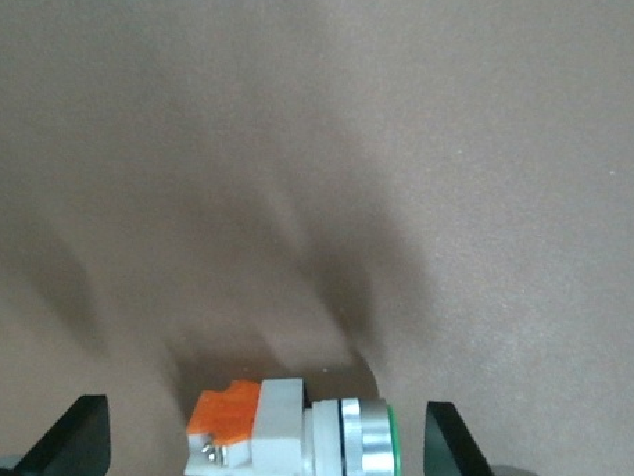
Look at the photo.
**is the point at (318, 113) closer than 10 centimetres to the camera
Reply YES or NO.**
NO

